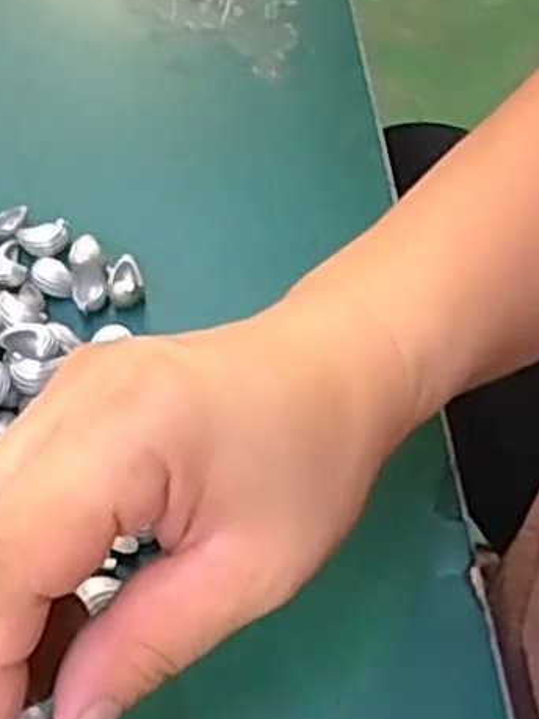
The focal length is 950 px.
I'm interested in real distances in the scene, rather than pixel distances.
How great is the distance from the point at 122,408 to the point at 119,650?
2.03 inches

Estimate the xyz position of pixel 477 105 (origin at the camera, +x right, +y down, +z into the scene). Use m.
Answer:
(0.298, -0.365, 1.352)

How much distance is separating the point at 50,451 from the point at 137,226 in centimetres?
18.4

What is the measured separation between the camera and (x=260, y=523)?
20.7cm

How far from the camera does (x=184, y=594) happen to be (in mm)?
208

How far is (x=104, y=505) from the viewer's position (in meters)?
0.19

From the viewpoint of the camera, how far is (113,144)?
1.255 feet

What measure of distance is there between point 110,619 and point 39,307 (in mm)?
152

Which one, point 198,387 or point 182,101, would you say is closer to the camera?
point 198,387

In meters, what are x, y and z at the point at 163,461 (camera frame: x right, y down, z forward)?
(-0.021, 0.020, 0.193)

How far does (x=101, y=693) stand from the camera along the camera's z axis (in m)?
0.20

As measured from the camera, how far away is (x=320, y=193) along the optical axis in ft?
1.22

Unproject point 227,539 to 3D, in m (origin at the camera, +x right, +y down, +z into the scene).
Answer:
(-0.009, 0.037, 0.207)

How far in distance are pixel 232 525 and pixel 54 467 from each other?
0.04 metres

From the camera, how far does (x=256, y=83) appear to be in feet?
1.29

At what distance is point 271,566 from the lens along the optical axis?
20.9cm

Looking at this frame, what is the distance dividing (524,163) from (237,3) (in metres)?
0.19

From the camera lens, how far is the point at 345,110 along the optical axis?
0.38 m

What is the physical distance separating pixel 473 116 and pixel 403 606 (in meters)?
1.16

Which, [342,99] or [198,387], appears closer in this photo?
[198,387]
